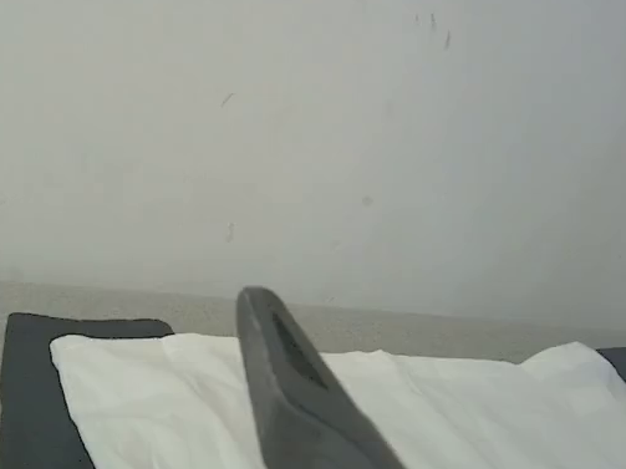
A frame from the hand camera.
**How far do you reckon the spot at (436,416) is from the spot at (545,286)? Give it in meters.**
It's about 0.398 m.

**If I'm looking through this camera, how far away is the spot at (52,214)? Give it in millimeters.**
Depth: 525 mm.

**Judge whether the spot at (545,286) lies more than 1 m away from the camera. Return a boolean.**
false

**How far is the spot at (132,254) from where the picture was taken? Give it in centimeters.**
56.8 cm, roughly.

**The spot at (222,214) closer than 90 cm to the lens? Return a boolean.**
true

